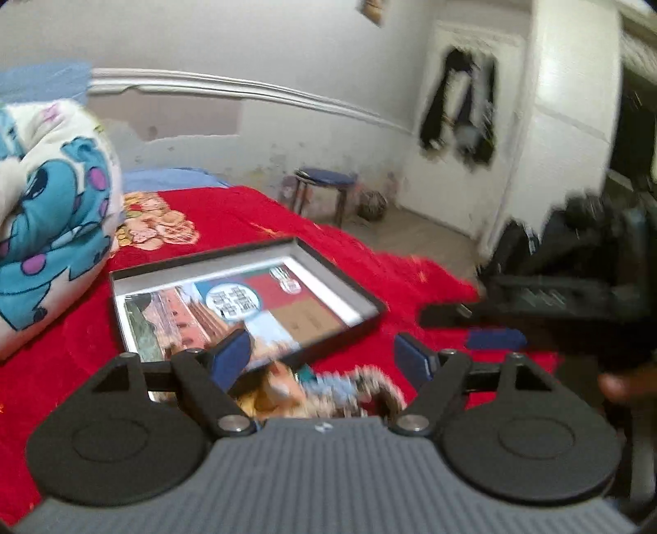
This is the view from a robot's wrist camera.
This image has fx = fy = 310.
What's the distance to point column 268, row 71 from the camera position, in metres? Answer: 1.296 m
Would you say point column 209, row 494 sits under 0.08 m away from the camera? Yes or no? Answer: yes
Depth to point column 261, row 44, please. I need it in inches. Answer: 46.3 in
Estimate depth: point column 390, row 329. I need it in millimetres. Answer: 438 mm
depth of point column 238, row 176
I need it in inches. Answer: 57.5 in
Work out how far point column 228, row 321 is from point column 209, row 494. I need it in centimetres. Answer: 35.6 cm
